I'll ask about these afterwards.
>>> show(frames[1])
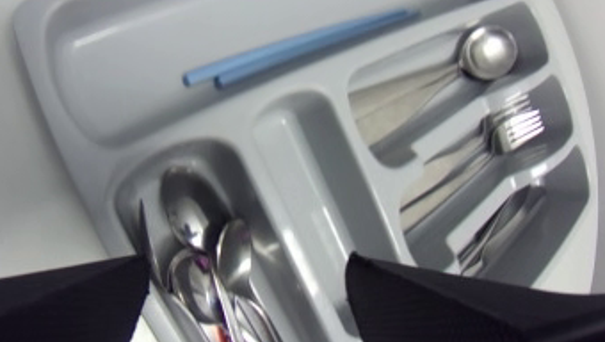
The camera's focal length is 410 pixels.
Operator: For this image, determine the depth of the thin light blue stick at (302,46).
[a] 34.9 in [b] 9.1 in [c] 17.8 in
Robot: [b]
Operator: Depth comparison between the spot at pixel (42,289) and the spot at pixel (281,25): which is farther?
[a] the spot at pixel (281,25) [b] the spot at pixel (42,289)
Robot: [a]
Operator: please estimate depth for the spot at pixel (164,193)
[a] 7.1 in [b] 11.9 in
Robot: [a]
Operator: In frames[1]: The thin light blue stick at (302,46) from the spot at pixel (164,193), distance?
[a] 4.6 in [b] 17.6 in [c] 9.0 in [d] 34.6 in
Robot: [a]
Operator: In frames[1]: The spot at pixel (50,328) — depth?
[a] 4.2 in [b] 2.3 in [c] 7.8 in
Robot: [b]
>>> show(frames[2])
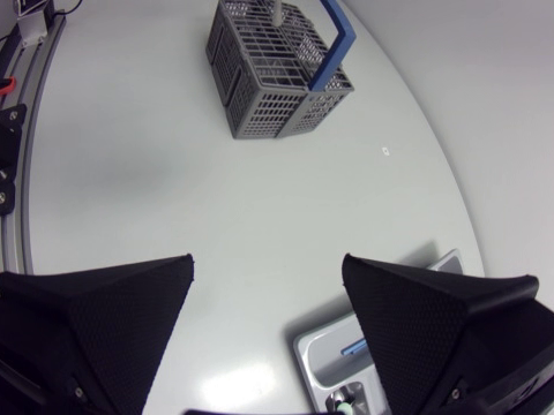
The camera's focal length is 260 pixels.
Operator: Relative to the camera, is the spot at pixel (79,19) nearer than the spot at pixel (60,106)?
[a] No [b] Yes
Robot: [a]
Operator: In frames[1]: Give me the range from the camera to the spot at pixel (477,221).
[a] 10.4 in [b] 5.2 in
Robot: [a]
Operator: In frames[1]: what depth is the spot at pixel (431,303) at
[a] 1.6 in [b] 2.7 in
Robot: [b]
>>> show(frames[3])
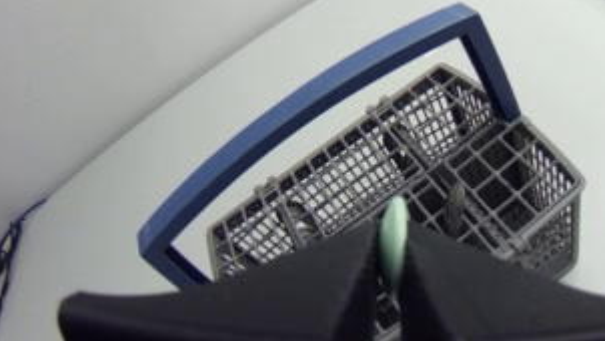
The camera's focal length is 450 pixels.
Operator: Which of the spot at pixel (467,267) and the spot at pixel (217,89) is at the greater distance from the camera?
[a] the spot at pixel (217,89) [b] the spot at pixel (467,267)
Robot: [a]
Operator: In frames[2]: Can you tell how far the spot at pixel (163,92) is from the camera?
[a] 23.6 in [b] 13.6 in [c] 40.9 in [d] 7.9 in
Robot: [b]
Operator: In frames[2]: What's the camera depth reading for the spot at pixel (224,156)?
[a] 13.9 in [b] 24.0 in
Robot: [a]
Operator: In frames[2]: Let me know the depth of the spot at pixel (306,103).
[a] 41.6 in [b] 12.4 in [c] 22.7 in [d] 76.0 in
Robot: [b]
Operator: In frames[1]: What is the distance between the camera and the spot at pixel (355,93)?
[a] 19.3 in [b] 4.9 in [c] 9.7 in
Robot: [c]
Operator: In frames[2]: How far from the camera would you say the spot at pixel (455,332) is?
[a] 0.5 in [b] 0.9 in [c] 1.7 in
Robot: [c]
